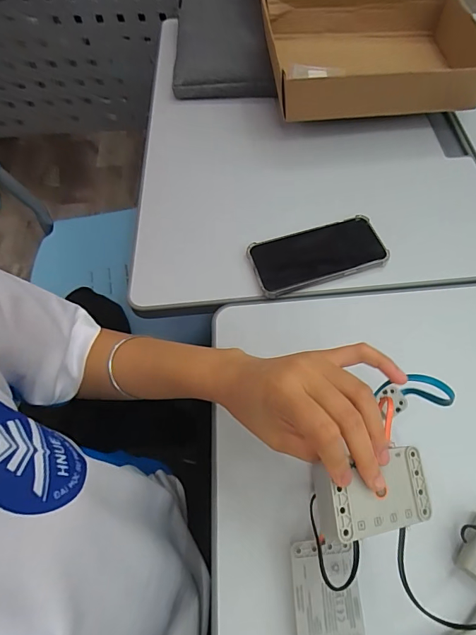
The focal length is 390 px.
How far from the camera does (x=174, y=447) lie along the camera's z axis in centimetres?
70.8

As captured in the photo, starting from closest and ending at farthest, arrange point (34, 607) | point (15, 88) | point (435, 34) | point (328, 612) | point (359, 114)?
point (34, 607) < point (328, 612) < point (359, 114) < point (435, 34) < point (15, 88)

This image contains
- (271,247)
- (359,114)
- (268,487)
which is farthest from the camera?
(359,114)

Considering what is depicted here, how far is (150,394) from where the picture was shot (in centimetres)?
39.0

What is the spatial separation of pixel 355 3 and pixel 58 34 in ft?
2.420

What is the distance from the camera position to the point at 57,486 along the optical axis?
0.238 meters

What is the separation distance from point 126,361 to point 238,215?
27.0cm

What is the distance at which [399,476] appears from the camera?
253mm

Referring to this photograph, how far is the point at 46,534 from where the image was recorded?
227 millimetres

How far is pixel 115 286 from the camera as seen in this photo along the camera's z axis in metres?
0.890

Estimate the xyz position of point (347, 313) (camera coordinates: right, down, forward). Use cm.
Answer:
(14.0, -0.4, 45.8)

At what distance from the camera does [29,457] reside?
236 millimetres

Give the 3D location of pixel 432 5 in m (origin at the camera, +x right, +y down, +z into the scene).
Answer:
(0.330, -0.515, 0.606)

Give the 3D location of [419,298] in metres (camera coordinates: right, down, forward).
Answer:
(0.224, -0.023, 0.438)

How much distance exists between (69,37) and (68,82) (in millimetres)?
104

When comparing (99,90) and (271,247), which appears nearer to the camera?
(271,247)

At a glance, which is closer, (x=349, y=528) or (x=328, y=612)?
(x=349, y=528)

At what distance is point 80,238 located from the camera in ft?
3.146

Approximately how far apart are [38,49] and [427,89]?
3.138ft

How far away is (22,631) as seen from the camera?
0.209 m

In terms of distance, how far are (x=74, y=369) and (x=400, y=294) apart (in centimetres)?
35.7

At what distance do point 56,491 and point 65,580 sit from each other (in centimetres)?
4.8

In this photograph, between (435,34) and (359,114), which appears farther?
(435,34)
